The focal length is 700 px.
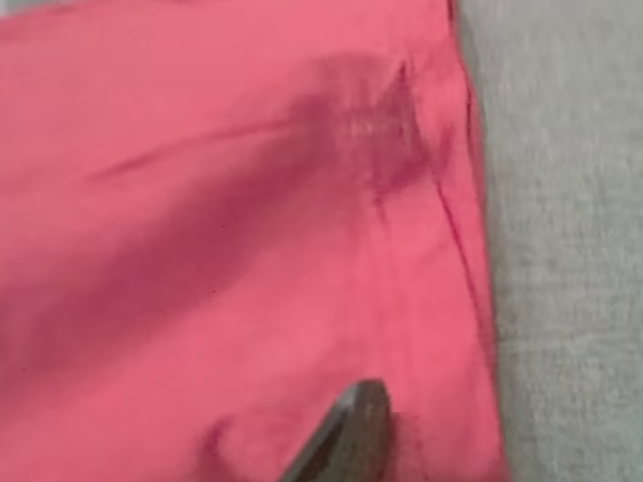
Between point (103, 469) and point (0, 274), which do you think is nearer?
point (103, 469)

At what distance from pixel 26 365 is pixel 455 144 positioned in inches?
3.59

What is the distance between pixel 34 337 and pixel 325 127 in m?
0.067

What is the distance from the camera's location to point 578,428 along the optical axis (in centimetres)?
10.5

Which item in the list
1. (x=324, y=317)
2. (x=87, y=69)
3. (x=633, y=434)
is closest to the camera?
(x=633, y=434)

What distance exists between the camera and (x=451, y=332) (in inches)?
4.63

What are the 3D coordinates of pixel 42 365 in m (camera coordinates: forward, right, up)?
(0.140, -0.048, -0.023)

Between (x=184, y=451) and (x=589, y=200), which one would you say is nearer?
(x=184, y=451)

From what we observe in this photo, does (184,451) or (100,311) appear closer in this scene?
(184,451)

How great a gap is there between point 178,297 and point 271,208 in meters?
0.025

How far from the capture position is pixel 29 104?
240mm

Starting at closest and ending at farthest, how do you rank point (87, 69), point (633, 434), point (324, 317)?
1. point (633, 434)
2. point (324, 317)
3. point (87, 69)

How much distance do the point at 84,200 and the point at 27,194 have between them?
0.124ft

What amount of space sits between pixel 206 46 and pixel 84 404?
13.7 centimetres

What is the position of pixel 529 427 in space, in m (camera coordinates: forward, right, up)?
(0.109, 0.033, -0.030)

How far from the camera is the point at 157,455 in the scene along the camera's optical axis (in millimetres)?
118

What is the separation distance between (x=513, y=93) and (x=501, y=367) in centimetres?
8.1

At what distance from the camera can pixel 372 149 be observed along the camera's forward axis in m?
0.153

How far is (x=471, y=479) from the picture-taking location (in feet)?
0.326

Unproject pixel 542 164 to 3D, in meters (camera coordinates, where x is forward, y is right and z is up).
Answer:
(0.151, 0.047, 0.017)

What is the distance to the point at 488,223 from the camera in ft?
0.472

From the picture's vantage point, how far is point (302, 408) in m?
0.116

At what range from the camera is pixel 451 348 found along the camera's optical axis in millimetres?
115
